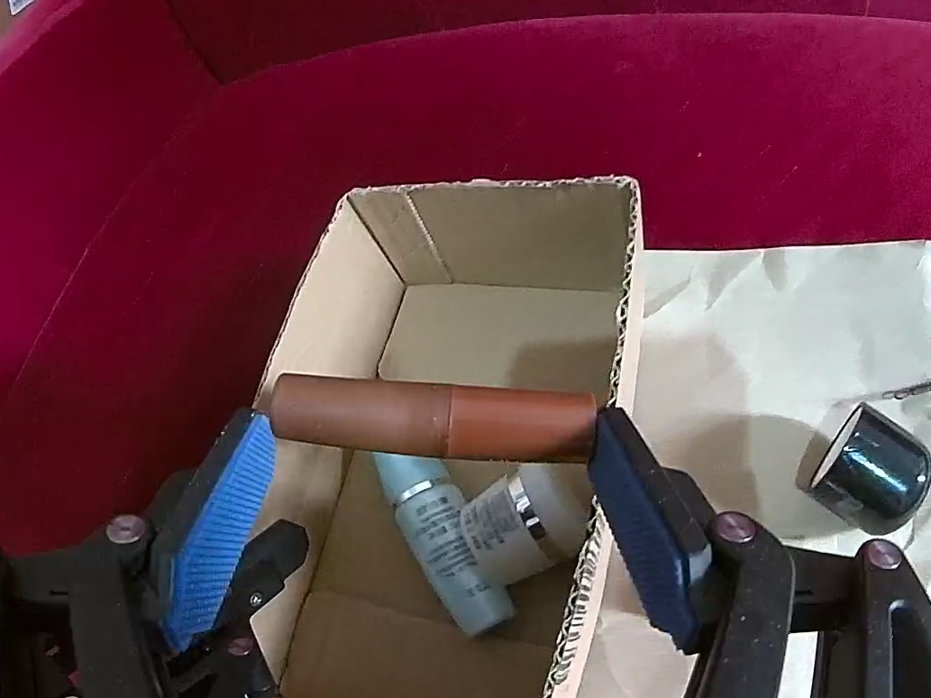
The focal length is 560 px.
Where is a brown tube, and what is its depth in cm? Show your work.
Location: (433, 420)
Opposite edges: (428, 457), (433, 383)
Span in pixels = sqrt((433 - 428)**2 + (457 - 383)**2) = 74 px
Real span ~ 1.6 cm
Depth = focal length * real span / span in pixels = 560 * 1.6 / 74 = 12.1 cm
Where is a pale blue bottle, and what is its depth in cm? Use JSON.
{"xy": [442, 534], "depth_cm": 17.1}
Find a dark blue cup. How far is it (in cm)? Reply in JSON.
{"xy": [866, 471], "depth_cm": 12.9}
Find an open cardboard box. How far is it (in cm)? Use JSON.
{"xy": [343, 295], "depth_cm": 21.9}
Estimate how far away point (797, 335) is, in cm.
18.9
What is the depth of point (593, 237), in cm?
20.0
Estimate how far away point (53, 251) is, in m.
0.390
